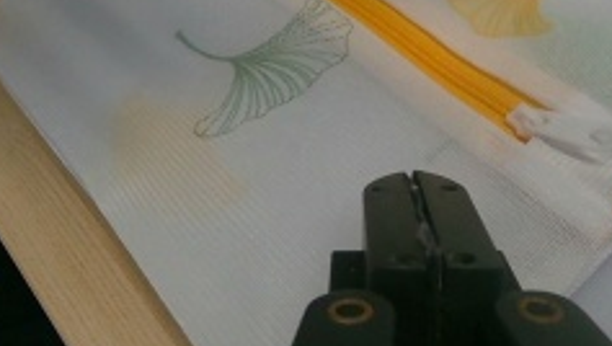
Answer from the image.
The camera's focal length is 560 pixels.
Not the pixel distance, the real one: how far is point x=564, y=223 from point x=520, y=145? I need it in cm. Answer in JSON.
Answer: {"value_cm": 2.2}
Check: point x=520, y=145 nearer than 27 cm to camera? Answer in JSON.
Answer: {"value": true}
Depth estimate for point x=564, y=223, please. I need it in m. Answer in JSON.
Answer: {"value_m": 0.119}
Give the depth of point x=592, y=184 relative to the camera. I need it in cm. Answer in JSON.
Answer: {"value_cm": 12.1}
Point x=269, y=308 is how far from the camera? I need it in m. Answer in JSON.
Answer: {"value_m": 0.134}
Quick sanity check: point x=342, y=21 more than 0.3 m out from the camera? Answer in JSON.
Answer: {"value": false}
